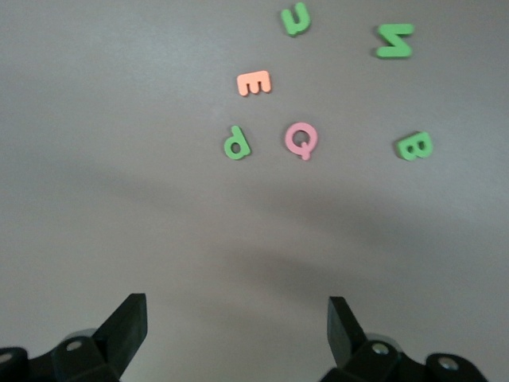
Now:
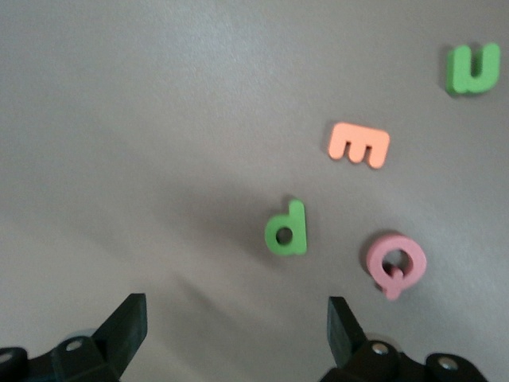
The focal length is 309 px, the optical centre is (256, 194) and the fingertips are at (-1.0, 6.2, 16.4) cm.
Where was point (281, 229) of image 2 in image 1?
[233, 144]
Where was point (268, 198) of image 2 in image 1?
[219, 130]
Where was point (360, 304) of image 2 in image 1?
[292, 169]
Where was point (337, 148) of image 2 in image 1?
[243, 89]
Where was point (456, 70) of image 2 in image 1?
[287, 22]
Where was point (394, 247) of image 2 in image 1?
[295, 130]
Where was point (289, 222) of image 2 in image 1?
[235, 139]
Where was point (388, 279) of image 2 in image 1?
[300, 149]
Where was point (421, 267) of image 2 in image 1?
[314, 134]
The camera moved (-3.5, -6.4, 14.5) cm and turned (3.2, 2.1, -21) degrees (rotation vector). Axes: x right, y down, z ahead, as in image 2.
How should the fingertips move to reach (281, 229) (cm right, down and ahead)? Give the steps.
Same point in image 1: (233, 144)
Lens distortion: small
Without the rotation = (233, 144) rotated by (-3.2, -2.1, 21) degrees = (238, 154)
Disparity in y = 154 - 229 = -75 px
Pixels from centre = 154 - 194 = -40 px
Depth = (focal length * move down - pixels from centre * move ahead) / disparity = (309 * (-6.4) - (-40) * 14.5) / (-75) = (-1977.6 - (-580)) / (-75) = -1397.6 / (-75) = 18.6 cm
Right of the camera = (x - centre x) * depth / focal length = (281 - 256) * 18.6 / 309 = 1.5 cm
Down from the camera = (y - centre y) * depth / focal length = (229 - 194) * 18.6 / 309 = 2.1 cm
Offset = (right, down, depth) - fingertips = (1.5, 2.1, 18.6) - (-1.0, 6.2, 16.4) = (2.5, -4.1, 2.2) cm
If I closed now, would that point be between the fingertips? no
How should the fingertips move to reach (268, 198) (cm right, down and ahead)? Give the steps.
Same point in image 1: (219, 130)
Lens distortion: small
Without the rotation = (219, 130) rotated by (-3.2, -2.1, 21) degrees = (230, 136)
Disparity in y = 136 - 198 = -62 px
Pixels from centre = 136 - 194 = -58 px
Depth = (focal length * move down - pixels from centre * move ahead) / disparity = (309 * (-6.4) - (-58) * 14.5) / (-62) = (-1977.6 - (-841)) / (-62) = -1136.6 / (-62) = 18.3 cm
Right of the camera = (x - centre x) * depth / focal length = (268 - 256) * 18.3 / 309 = 0.7 cm
Down from the camera = (y - centre y) * depth / focal length = (198 - 194) * 18.3 / 309 = 0.2 cm
Offset = (right, down, depth) - fingertips = (0.7, 0.2, 18.3) - (-1.0, 6.2, 16.4) = (1.7, -6.0, 1.9) cm
If I closed now, would that point be between the fingertips? no
